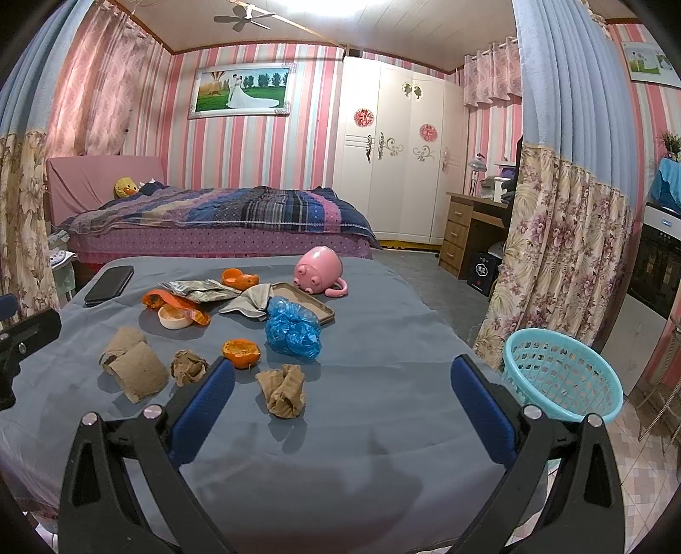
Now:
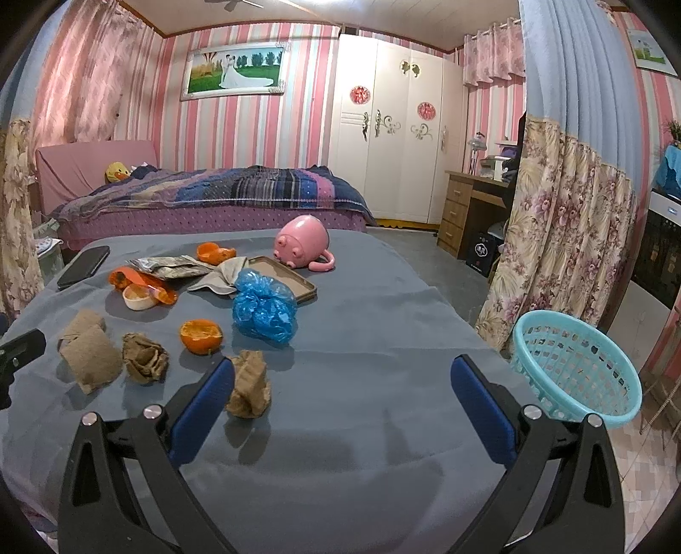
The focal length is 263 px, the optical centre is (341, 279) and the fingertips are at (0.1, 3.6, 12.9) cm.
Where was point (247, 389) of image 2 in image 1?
[292, 394]
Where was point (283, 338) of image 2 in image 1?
[312, 354]
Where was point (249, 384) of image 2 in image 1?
[293, 390]
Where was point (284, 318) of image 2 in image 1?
[313, 338]
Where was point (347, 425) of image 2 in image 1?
[366, 423]
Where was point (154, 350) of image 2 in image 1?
[201, 365]
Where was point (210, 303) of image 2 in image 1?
[241, 324]
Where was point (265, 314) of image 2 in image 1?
[297, 335]
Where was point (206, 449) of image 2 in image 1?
[252, 444]
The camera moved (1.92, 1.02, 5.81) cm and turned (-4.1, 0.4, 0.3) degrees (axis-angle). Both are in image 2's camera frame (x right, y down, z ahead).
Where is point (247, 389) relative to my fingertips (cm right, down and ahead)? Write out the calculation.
In image 1: (292, 394)
Lens distortion: too large to triangulate
Depth by eye ≈ 15.7 cm
Right of the camera ≈ -6.2 cm
Down from the camera ≈ 7.3 cm
From the fingertips = (right, down, depth) − fingertips = (-6.2, 7.3, 15.7) − (0.1, 3.6, 12.9) = (-6.3, 3.7, 2.8) cm
If I closed now, would that point be between the fingertips? no
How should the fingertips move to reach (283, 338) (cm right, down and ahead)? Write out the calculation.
In image 1: (312, 354)
Lens distortion: small
Corrected for the turn = (312, 354) rotated by (4.1, -0.4, -0.3) degrees = (311, 334)
Parallax in x = 311 − 283 = 28 px
Pixels from centre = 311 − 341 = -30 px
Depth = (focal length × move right − pixels from centre × move ahead) / parallax = (263 × 1.92 − (-30) × 5.81) / 28 = (504.96 − (-174.3)) / 28 = 679.26 / 28 = 24.3 cm
Right of the camera ≈ -5.5 cm
Down from the camera ≈ 5.6 cm
From the fingertips = (right, down, depth) − fingertips = (-5.5, 5.6, 24.3) − (0.1, 3.6, 12.9) = (-5.6, 2.0, 11.4) cm
If I closed now, would that point be between the fingertips? no
